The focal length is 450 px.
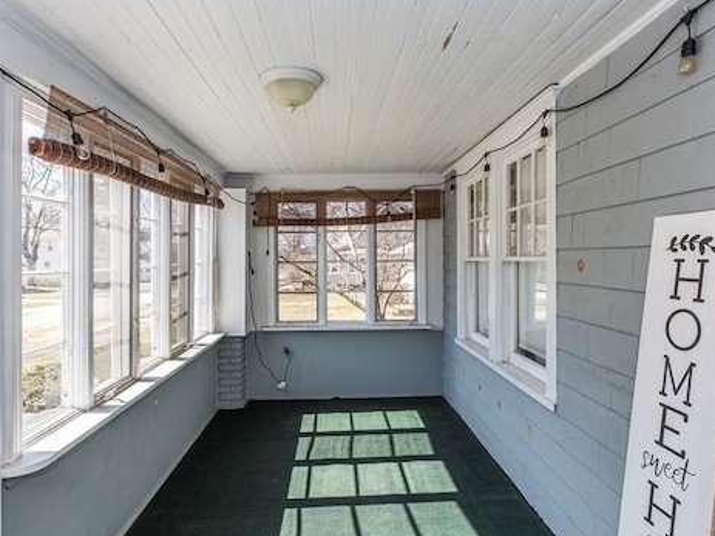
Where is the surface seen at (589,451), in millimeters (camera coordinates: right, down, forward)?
(1090, 867, 2159)

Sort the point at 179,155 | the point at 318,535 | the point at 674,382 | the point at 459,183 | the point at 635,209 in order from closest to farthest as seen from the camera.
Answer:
the point at 674,382 < the point at 635,209 < the point at 318,535 < the point at 179,155 < the point at 459,183

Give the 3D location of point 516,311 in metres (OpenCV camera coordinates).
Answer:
(1.14, 0.31, 3.27)

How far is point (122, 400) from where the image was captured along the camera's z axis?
2411 mm

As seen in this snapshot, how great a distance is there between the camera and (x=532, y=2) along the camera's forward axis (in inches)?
62.7

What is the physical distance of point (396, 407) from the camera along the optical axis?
4638 mm

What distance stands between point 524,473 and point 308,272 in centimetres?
287

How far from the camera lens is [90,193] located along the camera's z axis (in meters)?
2.17

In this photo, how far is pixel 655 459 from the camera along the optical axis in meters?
1.62

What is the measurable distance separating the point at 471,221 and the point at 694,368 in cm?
271

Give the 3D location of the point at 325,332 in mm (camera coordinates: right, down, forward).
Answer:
(-360, 707, 4884)

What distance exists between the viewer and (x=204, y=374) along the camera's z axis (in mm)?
4131

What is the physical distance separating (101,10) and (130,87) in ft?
2.65

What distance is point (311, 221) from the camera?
15.7 feet

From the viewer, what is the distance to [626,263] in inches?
75.2

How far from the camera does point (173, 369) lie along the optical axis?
10.1ft

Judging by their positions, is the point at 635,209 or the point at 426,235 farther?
the point at 426,235

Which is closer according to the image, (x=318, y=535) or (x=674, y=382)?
(x=674, y=382)

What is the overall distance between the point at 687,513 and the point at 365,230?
12.5 feet

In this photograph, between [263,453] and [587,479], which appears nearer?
[587,479]

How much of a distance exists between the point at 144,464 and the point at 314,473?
1.14m

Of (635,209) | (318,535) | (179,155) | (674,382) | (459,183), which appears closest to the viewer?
(674,382)

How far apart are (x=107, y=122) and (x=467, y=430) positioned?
3.59 metres
